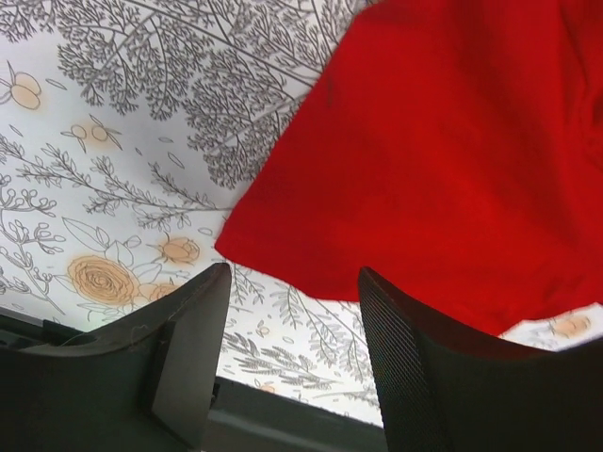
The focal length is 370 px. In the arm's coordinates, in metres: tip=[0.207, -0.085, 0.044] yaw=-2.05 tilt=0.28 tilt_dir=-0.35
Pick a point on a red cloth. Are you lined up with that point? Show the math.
Red cloth: at (436, 164)
Where the gripper would land: (293, 232)
Error right in the picture: about 0.058 m
Error up in the picture: about 0.036 m
Picture right, in the arm's axes = (cos(yaw), sin(yaw)) = (cos(-2.05), sin(-2.05)) = (-0.461, -0.887)
Picture up, in the arm's axes = (-sin(yaw), cos(yaw)) = (0.887, -0.461)
Move = error right * picture right + error up * picture up = 0.058 * (-0.461, -0.887) + 0.036 * (0.887, -0.461) = (0.005, -0.068) m
Target = tip + move = (0.207, -0.085) + (0.005, -0.068) = (0.212, -0.153) m
Distance to move = sqrt(0.005^2 + (-0.068)^2) = 0.068 m
Lined up (within 0.02 m)? 0.068 >= 0.02, so no
